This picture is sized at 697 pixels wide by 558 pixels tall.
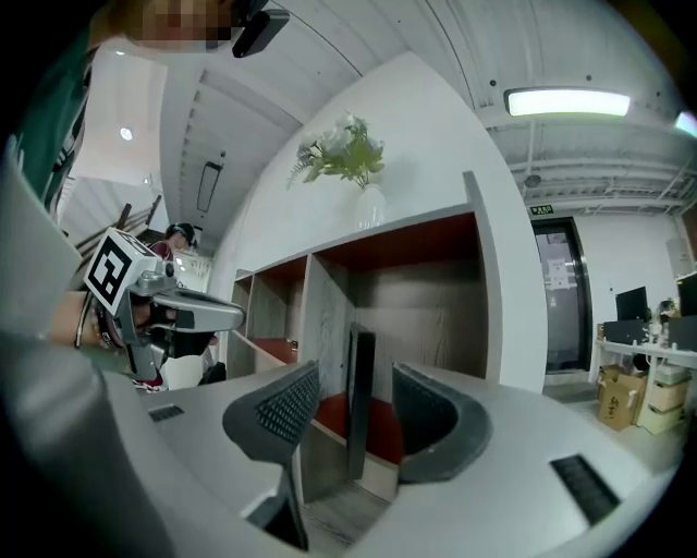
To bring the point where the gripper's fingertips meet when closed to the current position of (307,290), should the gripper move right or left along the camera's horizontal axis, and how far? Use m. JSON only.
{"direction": "left", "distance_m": 0.068}

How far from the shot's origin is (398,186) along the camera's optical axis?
37.1 cm

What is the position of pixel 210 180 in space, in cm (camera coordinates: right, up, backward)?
(-178.0, 126.1, -152.4)

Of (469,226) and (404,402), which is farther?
(469,226)

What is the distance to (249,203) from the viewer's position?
174.9 cm

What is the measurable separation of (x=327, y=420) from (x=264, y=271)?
1.360 feet

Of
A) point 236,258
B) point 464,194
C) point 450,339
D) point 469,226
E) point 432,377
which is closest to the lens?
point 432,377

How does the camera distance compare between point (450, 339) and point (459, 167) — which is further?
point (459, 167)

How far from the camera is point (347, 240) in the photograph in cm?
23.6

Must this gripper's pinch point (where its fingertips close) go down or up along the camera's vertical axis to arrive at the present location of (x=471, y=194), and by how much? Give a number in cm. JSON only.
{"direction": "up", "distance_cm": 14.1}

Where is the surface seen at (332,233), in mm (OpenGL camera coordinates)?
(-57, 142, -497)

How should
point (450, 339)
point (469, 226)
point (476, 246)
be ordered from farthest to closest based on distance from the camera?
point (450, 339) > point (476, 246) > point (469, 226)

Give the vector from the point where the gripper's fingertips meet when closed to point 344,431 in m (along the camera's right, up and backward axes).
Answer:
(-0.002, -0.167, -0.084)

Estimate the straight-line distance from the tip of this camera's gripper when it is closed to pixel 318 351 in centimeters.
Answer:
19.8

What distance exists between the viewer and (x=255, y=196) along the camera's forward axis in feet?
5.306

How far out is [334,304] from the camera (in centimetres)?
32.6

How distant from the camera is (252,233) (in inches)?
47.84

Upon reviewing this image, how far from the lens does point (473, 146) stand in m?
0.257

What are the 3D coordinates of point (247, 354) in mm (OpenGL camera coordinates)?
(-513, -372, -699)

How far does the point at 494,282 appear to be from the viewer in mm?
111

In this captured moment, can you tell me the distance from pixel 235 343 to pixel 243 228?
1392 mm

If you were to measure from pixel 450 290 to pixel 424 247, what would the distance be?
0.090m

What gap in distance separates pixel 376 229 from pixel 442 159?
293mm

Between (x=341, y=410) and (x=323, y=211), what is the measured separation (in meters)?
0.574

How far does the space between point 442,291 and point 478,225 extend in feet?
0.502

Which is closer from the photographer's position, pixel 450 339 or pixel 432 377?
pixel 432 377

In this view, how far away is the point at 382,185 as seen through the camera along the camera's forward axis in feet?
1.333
